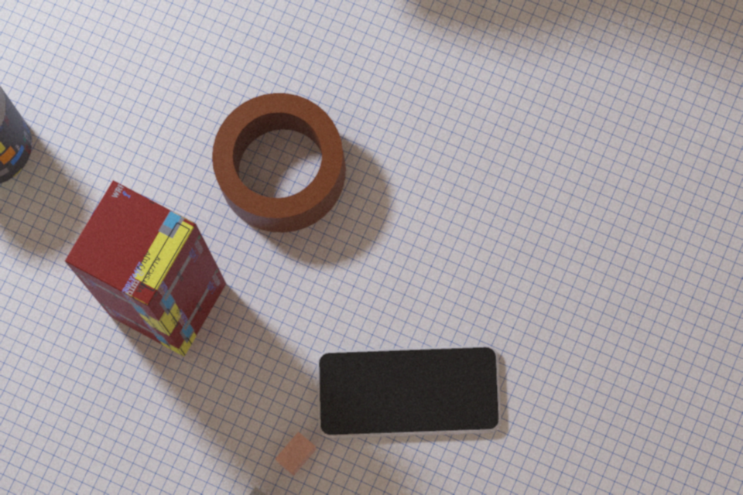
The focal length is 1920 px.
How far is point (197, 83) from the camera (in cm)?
169.8
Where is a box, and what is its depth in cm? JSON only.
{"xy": [147, 267], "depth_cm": 145.0}
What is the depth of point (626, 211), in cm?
165.2
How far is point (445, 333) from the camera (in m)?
1.63
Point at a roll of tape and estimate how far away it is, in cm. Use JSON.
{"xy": [264, 121], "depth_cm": 165.5}
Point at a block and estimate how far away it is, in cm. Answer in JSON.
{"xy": [296, 453], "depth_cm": 159.4}
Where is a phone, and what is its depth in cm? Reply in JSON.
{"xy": [409, 391], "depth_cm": 161.3}
